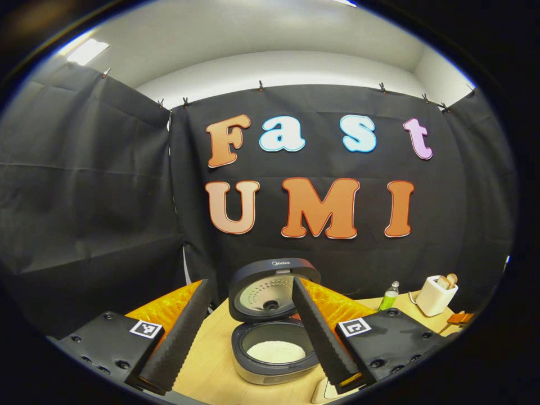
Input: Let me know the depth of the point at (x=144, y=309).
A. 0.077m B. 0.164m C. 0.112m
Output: A
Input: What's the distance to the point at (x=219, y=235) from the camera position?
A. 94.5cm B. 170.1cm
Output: A
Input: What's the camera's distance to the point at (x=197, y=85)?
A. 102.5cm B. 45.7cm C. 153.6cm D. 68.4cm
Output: A
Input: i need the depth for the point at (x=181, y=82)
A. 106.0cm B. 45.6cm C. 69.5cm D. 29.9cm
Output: A
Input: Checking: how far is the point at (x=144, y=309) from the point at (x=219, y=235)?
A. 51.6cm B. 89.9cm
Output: B
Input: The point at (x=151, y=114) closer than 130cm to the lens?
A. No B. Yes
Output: B
